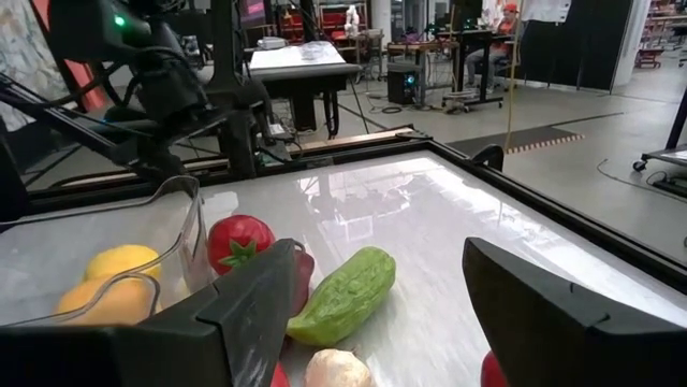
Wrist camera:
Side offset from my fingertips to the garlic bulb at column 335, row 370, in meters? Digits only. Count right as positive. -0.017
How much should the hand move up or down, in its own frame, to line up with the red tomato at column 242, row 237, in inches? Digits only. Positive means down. 3.5
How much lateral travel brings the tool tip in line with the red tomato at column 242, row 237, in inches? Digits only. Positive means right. -4.1
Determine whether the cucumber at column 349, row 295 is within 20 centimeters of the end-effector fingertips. Yep
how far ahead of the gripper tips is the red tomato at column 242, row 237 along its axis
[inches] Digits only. 7.4
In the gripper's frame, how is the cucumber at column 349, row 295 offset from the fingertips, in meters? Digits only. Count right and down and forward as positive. (-0.008, 0.106, 0.125)
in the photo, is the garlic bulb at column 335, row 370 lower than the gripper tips Yep
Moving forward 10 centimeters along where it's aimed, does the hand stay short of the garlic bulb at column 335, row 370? Nope
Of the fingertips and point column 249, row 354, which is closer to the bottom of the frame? Point column 249, row 354
